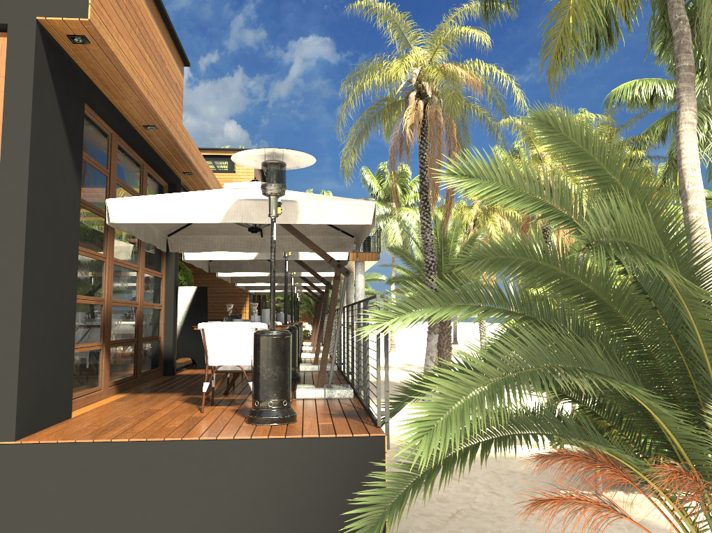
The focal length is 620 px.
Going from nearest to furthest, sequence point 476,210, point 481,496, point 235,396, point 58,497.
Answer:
point 58,497, point 235,396, point 481,496, point 476,210

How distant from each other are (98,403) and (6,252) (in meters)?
2.30

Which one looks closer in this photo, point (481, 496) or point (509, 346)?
point (509, 346)

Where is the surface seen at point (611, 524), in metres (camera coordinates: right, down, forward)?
(3.24, 3.27, 7.91)

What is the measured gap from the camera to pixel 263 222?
18.2 ft

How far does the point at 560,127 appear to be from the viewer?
5.03 meters

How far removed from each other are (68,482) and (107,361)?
2442mm

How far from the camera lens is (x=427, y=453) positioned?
2.95 metres

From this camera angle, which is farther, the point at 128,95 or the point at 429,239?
the point at 429,239

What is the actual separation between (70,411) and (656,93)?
92.4ft

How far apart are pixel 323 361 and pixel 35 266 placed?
10.1 feet

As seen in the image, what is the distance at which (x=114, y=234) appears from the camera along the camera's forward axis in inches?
268

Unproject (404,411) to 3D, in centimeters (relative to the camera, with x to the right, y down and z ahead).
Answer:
(134, 403, 1730)

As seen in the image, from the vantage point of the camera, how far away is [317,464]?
4.33m

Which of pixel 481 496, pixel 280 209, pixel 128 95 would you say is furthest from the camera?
pixel 481 496

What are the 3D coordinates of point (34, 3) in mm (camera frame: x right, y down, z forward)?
(-2323, -1906, 4442)

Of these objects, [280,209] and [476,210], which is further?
[476,210]

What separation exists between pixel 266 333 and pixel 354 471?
4.10ft

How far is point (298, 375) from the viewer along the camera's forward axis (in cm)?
819

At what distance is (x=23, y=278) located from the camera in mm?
4278

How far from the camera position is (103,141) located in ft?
20.9

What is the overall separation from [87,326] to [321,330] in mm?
4532

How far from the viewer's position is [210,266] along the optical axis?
11.2 m
